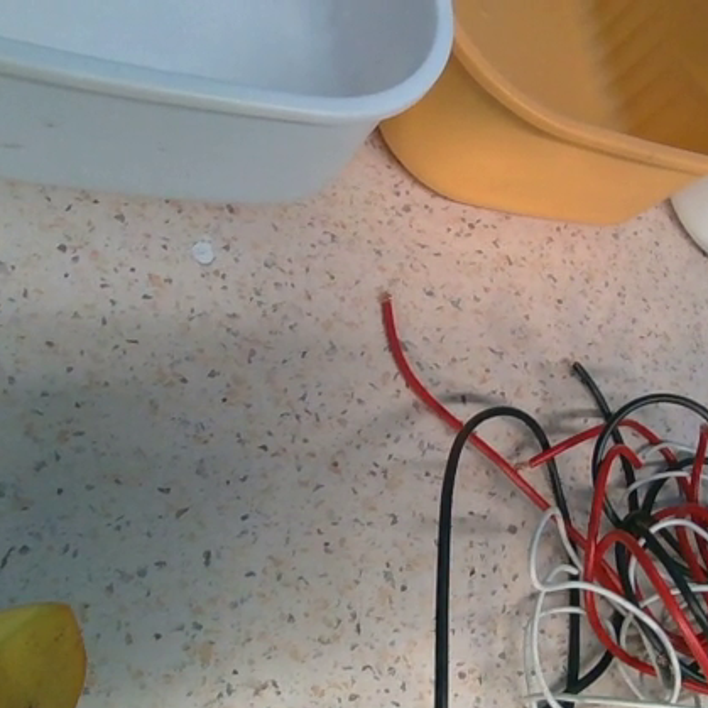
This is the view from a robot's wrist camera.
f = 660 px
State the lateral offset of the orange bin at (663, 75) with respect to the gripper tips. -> Should be 11.8 cm to the right.
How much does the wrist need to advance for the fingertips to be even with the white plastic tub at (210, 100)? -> Approx. 9.2 cm.
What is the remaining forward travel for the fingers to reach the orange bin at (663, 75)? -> Roughly 27.5 cm ahead of the tips.
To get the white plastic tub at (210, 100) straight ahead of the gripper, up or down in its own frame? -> You'd move up.
